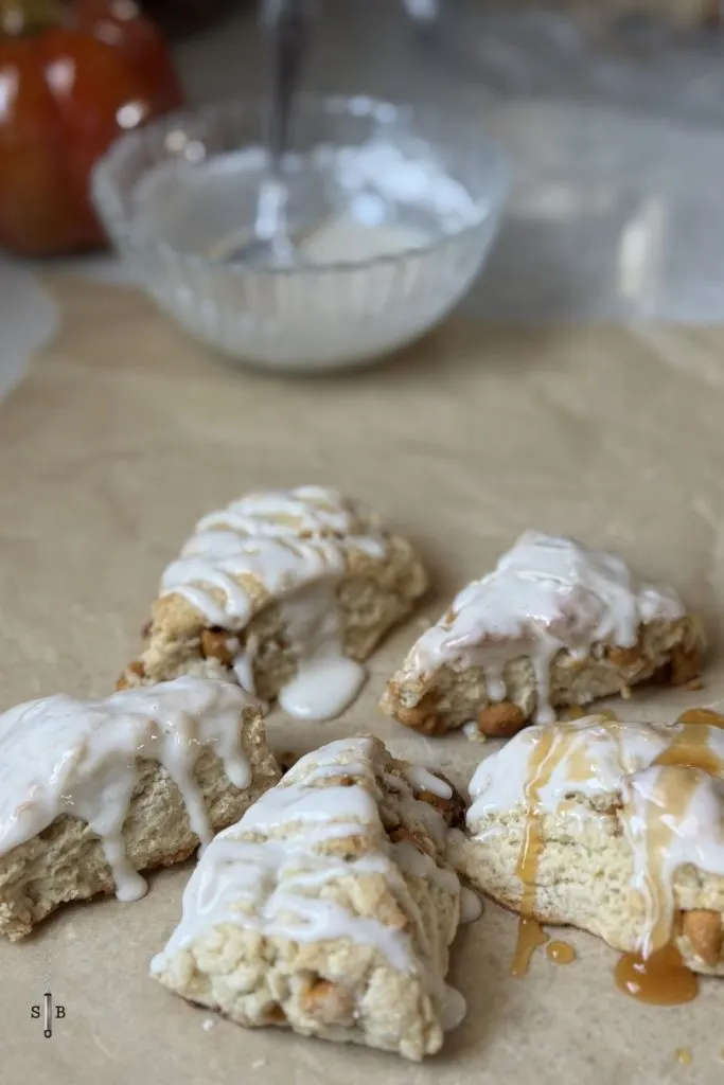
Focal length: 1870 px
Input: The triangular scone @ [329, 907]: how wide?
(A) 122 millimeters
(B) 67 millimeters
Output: B
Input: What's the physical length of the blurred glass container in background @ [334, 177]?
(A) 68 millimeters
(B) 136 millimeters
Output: B
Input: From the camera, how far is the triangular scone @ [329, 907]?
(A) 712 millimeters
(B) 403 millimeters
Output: B
